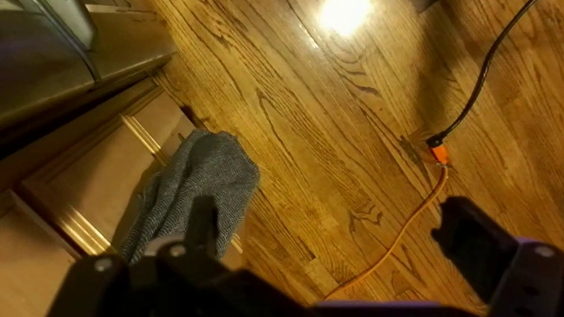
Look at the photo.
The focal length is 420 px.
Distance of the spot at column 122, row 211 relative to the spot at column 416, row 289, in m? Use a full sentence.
The distance of the spot at column 416, row 289 from the spot at column 122, row 211 is about 1.086 m.
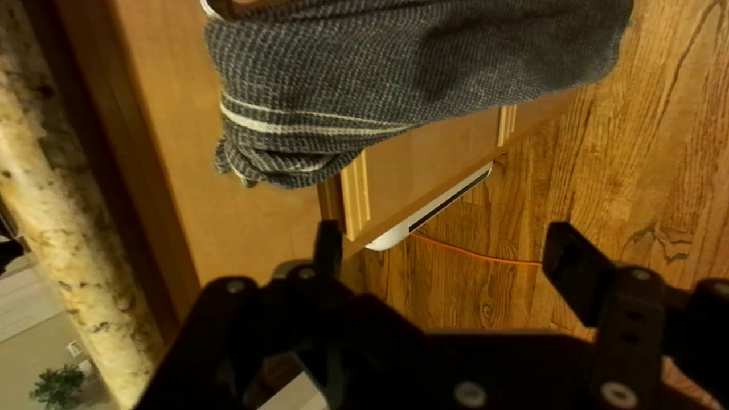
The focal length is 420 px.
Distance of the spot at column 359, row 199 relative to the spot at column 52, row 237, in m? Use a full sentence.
The distance of the spot at column 52, row 237 from the spot at column 359, row 199 is about 0.240 m.
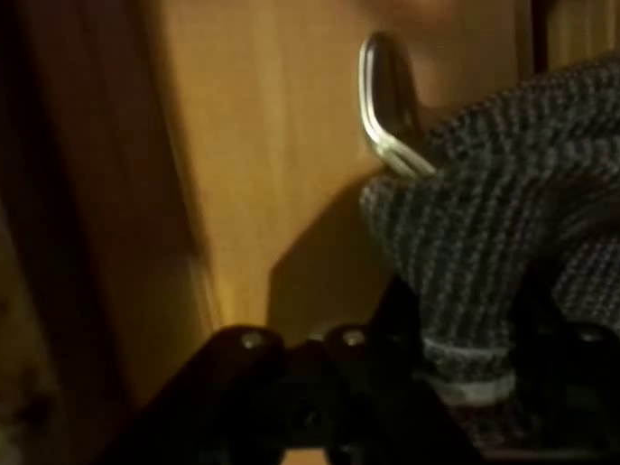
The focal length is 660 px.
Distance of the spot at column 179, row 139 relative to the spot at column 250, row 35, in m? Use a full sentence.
The distance of the spot at column 250, row 35 from the spot at column 179, row 139 is about 0.027 m.
